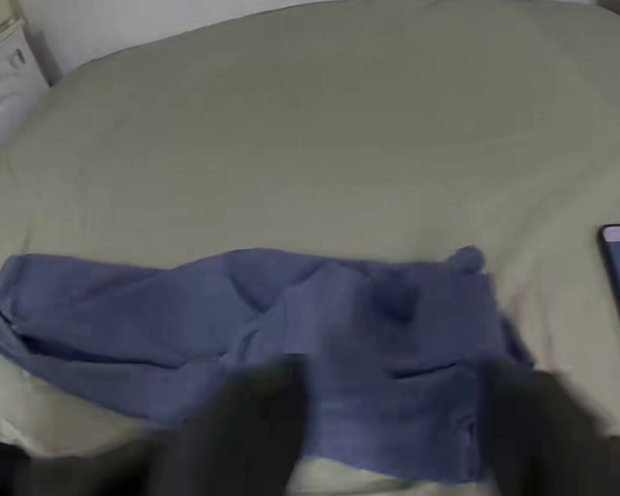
more distant of the spot at (522, 210) / the spot at (517, 44):
spot at (517, 44)
closest to lens, the spot at (282, 224) or the spot at (323, 88):
spot at (282, 224)
more distant: the spot at (349, 290) or the spot at (485, 230):
spot at (485, 230)
measured distance the spot at (522, 210) to the spot at (282, 224) (mm):
229
the spot at (583, 268) depth (mm):
223
line length the spot at (517, 44) to the spot at (349, 290) (mm):
558
